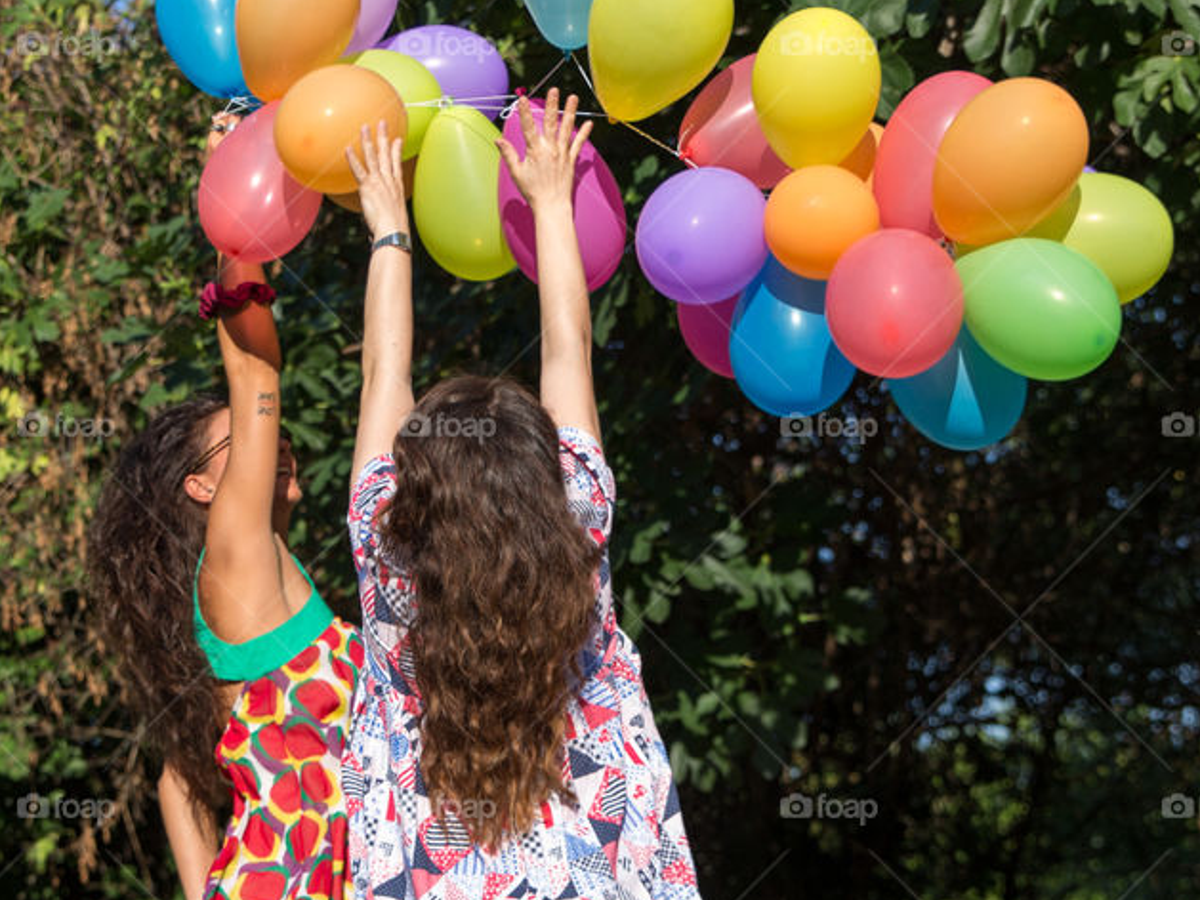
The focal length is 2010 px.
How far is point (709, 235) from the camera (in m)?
2.98
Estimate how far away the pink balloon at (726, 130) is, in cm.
313.1
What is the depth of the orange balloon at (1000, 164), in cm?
271.3
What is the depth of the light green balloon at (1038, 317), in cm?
271.9
